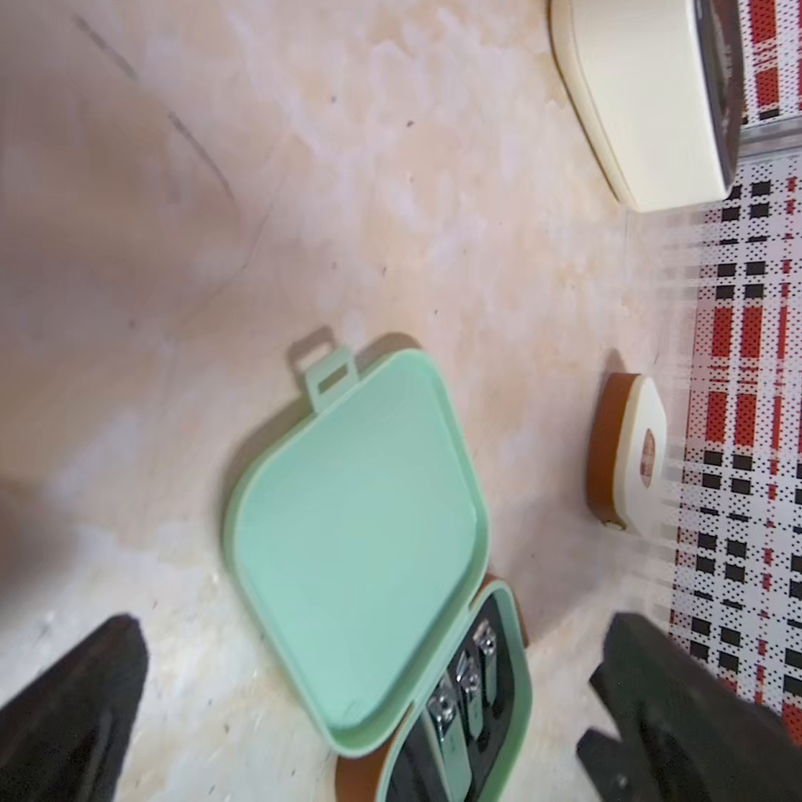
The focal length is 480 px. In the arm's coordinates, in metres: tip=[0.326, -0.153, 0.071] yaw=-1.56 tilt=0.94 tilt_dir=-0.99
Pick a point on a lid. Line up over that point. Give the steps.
Lid: pixel (358, 527)
Spot straight below the gripper: (216, 563)
Offset right in the image ≈ 0.054 m
Offset up in the image ≈ -0.004 m
Image right, in the arm's axes = (cos(yaw), sin(yaw)) = (cos(-1.56), sin(-1.56)) = (0.011, -1.000)
Image up, in the arm's axes = (-sin(yaw), cos(yaw)) = (1.000, 0.011)
Move = offset right × image right + offset up × image up = 0.054 × (0.011, -1.000) + (-0.004) × (1.000, 0.011) = (-0.003, -0.054) m
Target = tip + move = (0.326, -0.153) + (-0.003, -0.054) = (0.323, -0.207) m
Distance to move = √((-0.003)² + (-0.054)²) = 0.054 m
Already lined up (within 0.02 m)? 0.054 ≥ 0.02, so no
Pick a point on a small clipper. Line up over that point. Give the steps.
Small clipper: pixel (449, 740)
Spot straight below the gripper: (216, 563)
Offset right in the image ≈ 0.101 m
Offset up in the image ≈ -0.097 m
Image right, in the arm's axes = (cos(yaw), sin(yaw)) = (cos(-1.56), sin(-1.56)) = (0.011, -1.000)
Image up, in the arm's axes = (-sin(yaw), cos(yaw)) = (1.000, 0.011)
Move = offset right × image right + offset up × image up = 0.101 × (0.011, -1.000) + (-0.097) × (1.000, 0.011) = (-0.096, -0.102) m
Target = tip + move = (0.326, -0.153) + (-0.096, -0.102) = (0.230, -0.255) m
Distance to move = √((-0.096)² + (-0.102)²) = 0.140 m
Already lined up (within 0.02 m)? 0.140 ≥ 0.02, so no
